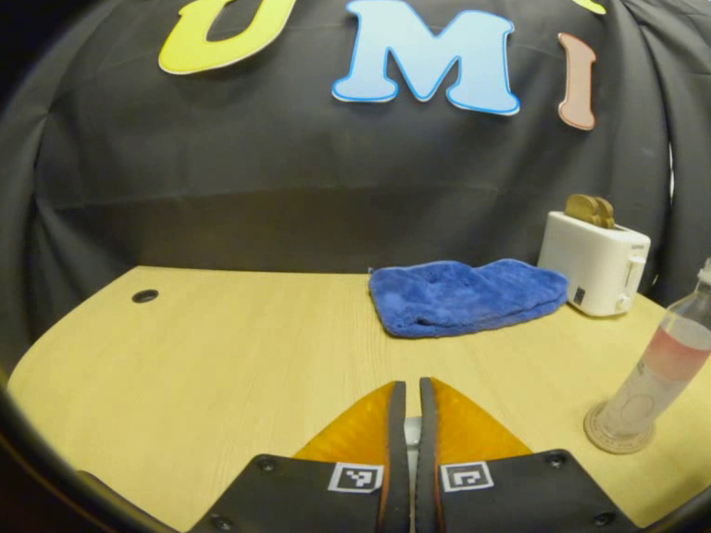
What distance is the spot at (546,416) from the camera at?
22.5 cm
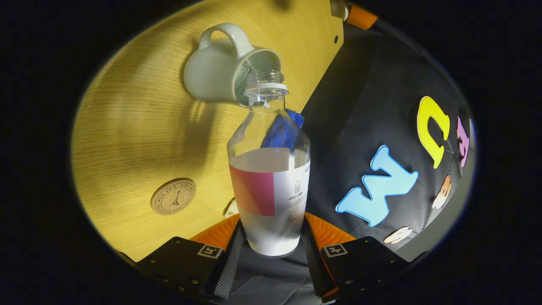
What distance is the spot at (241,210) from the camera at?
9.0 cm
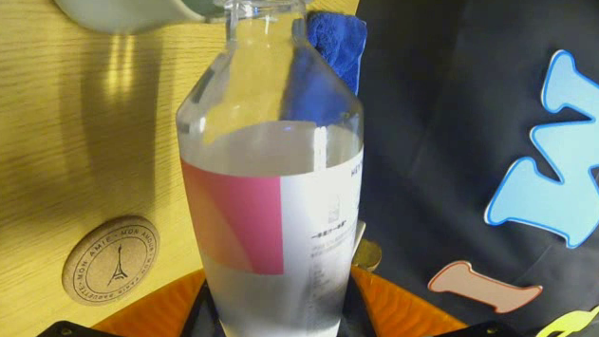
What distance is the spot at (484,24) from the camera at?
33.7 cm
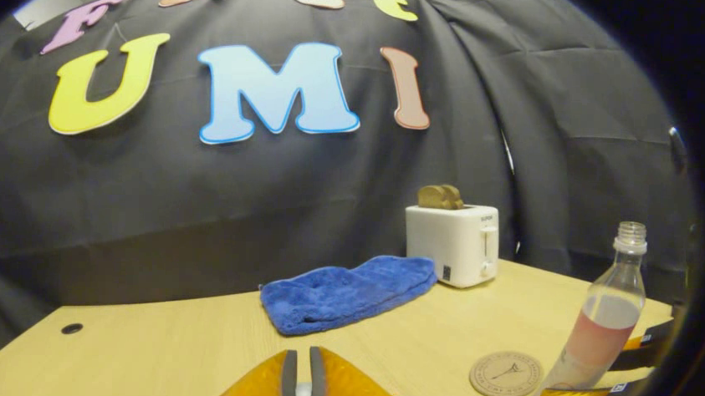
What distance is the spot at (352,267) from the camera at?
65.9 cm
